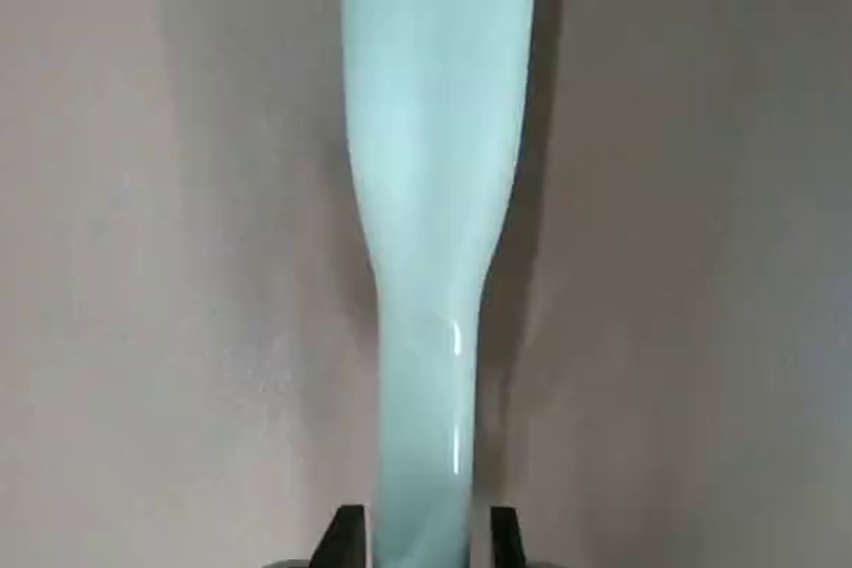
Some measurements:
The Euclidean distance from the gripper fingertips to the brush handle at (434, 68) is 11.7 cm.
